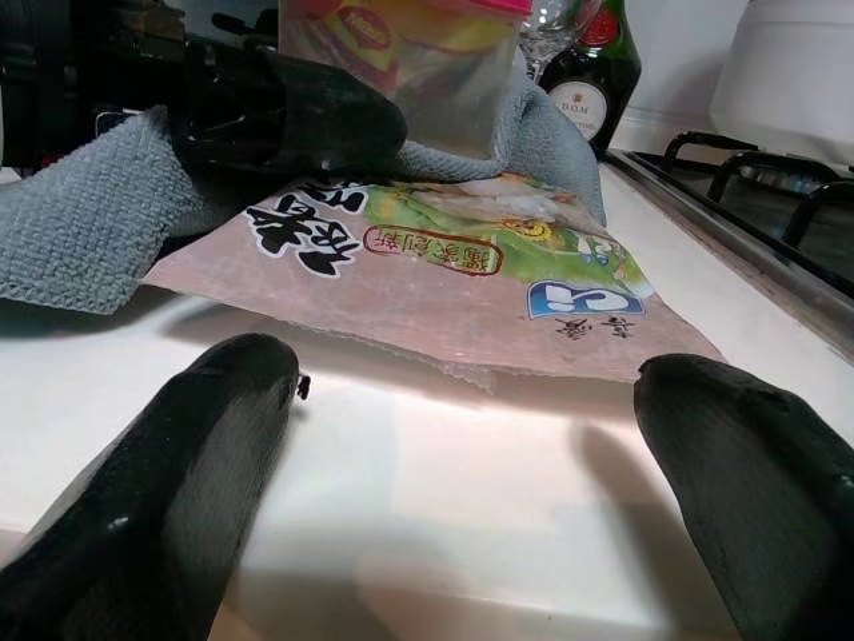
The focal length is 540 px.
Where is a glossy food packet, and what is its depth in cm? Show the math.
Position in the image: (454, 286)
Endpoints: (160, 263), (650, 283)
Size in the image = sqrt((650 - 160)^2 + (283 - 263)^2) = 490 px
Real size: about 13.0 cm
Depth = focal length * real size / size in the image = 540 * 13.0 / 490 = 14.3 cm
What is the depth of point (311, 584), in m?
0.079
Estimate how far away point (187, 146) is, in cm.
13.2
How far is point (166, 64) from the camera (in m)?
0.127
